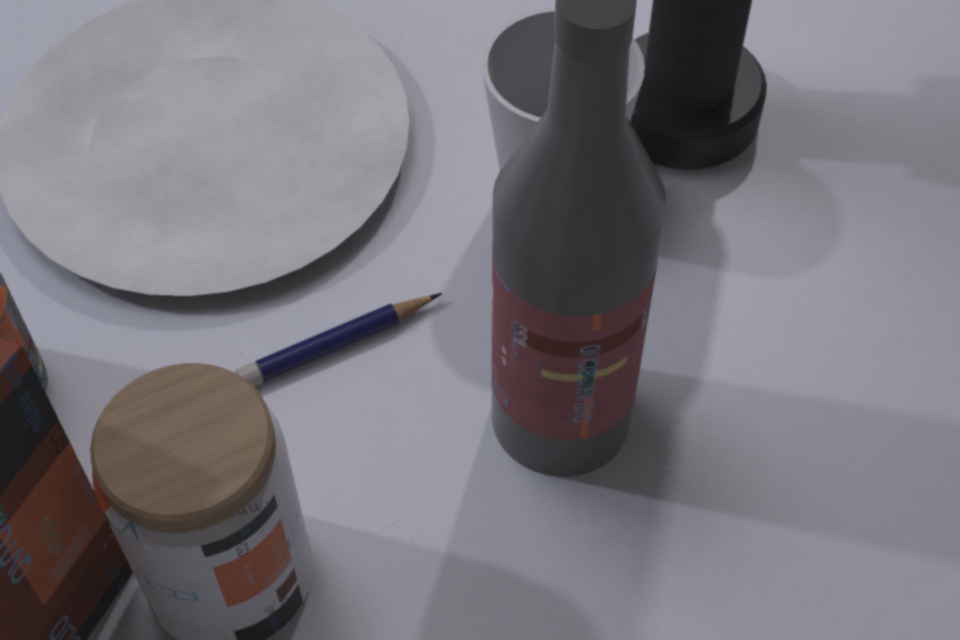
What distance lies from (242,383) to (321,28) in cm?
37.4

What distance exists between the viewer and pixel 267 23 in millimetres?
926

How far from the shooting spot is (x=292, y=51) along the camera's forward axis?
3.005 ft

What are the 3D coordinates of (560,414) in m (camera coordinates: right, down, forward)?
(0.040, 0.046, 0.697)

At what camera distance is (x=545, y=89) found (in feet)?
2.730

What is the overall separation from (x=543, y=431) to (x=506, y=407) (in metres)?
0.023

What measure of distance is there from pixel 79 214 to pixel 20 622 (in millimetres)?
289

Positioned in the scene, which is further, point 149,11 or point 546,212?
point 149,11

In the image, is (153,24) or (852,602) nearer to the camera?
(852,602)

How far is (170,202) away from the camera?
0.852 m

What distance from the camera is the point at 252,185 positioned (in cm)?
85.9

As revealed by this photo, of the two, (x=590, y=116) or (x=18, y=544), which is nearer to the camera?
(x=590, y=116)

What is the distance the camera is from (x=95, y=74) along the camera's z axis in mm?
903

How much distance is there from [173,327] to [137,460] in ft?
0.719

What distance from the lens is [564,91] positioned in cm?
54.8

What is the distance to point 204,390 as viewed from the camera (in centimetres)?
61.5

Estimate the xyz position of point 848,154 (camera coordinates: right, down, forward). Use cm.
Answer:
(22.8, -10.2, 87.6)

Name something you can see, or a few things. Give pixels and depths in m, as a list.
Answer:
- bottle (574, 256): 0.594 m
- jar (203, 502): 0.584 m
